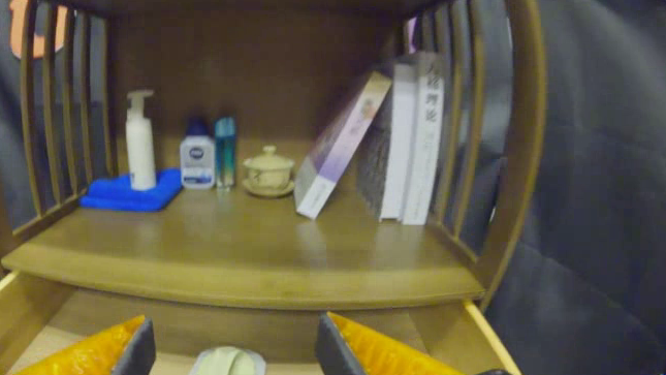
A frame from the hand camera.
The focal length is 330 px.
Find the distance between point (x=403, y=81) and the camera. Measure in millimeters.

423

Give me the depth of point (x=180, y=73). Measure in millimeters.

512

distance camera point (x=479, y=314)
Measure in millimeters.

291

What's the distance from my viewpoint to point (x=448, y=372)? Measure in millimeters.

96

